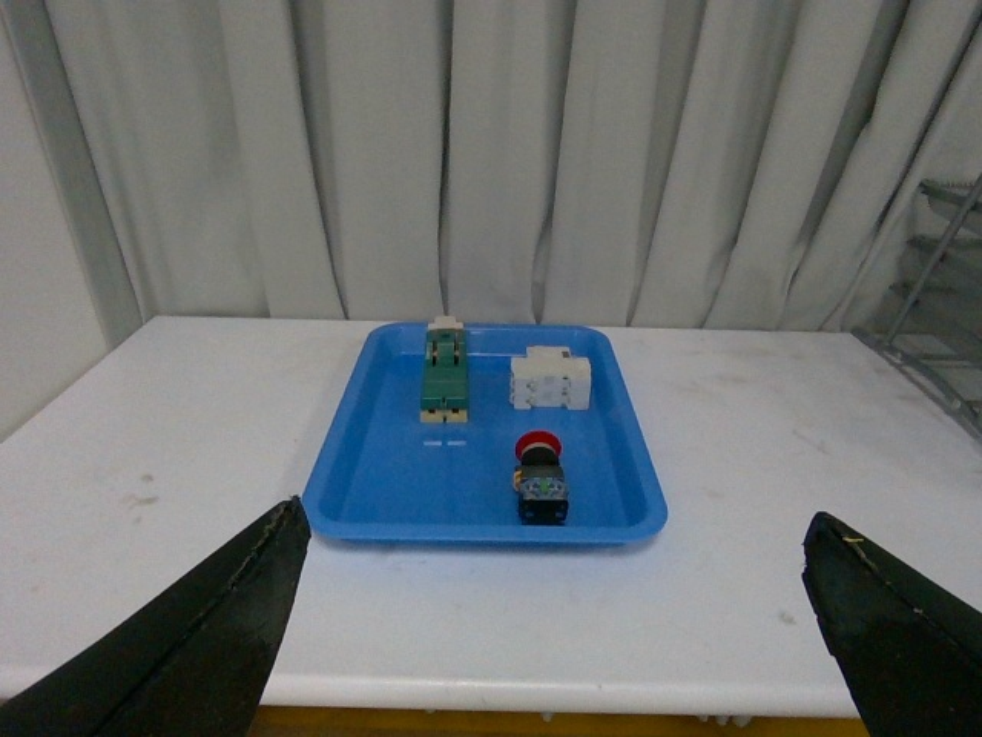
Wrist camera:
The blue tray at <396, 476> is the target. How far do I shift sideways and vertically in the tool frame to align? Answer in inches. 3 in to the left / 10 in down
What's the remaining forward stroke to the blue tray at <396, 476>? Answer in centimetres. 32 cm
